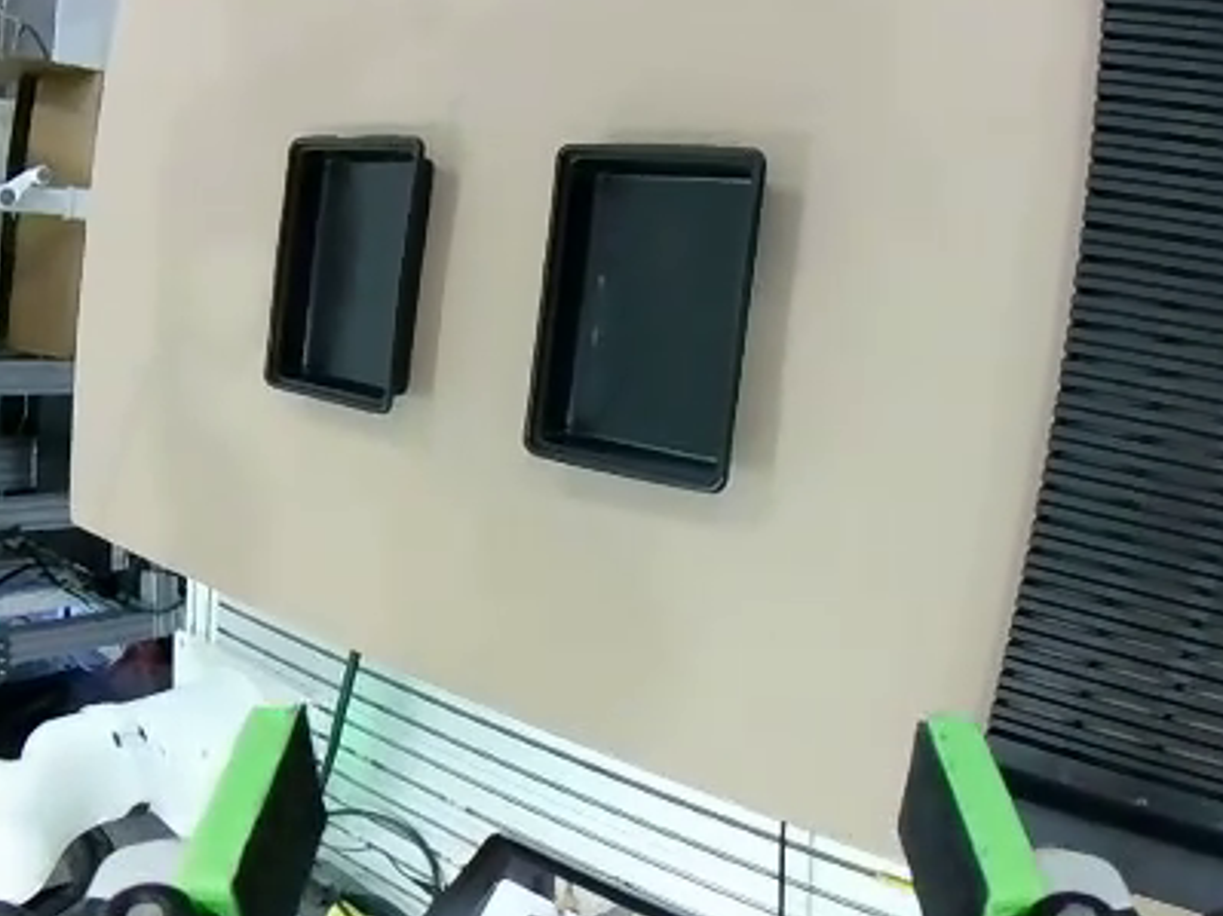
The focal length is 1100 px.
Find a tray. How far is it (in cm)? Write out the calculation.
Pixel: (651, 237)
Edge pixels: (624, 474), (664, 149)
Apparent span = √((664 - 624)² + (474 - 149)²) = 327 px
Real span ≈ 18.8 cm
Depth = focal length × real span / apparent span = 1100 × 18.8 / 327 = 63.2 cm
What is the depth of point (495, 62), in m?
0.711
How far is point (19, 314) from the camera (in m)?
2.142
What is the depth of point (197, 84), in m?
0.909
